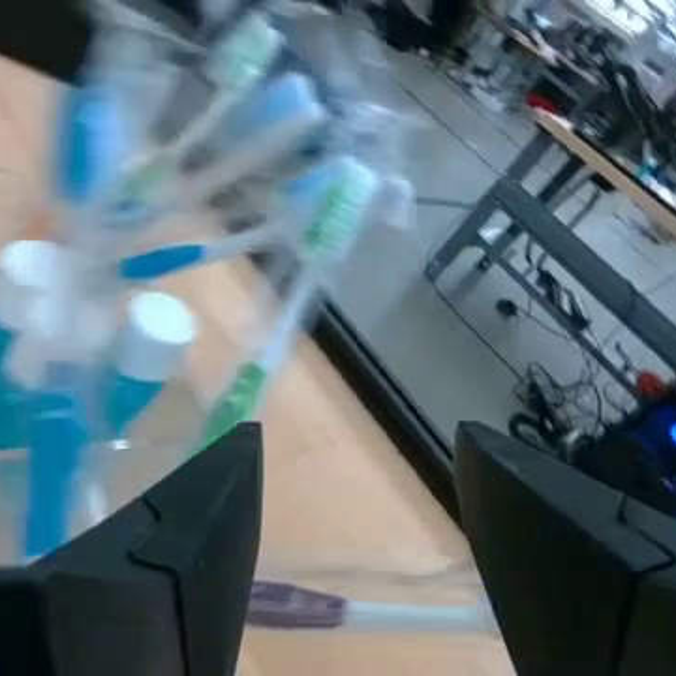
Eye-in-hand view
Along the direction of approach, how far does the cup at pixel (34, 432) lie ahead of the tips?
3.5 cm.

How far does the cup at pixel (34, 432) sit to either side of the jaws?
7.6 cm left.

